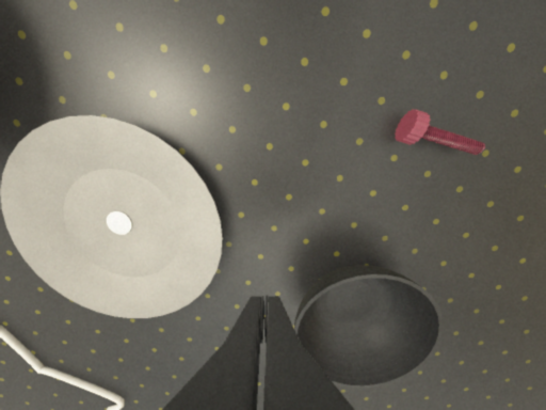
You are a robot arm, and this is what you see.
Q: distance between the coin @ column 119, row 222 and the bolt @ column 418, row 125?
About 26.3 cm apart.

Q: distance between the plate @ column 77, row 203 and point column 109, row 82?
About 11.2 cm apart.

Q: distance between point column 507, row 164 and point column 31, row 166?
About 40.4 cm apart.

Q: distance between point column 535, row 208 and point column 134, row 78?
About 36.5 cm apart.

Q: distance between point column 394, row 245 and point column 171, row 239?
About 21.7 cm apart.

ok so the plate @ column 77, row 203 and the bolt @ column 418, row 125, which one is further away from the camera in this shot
My answer is the plate.

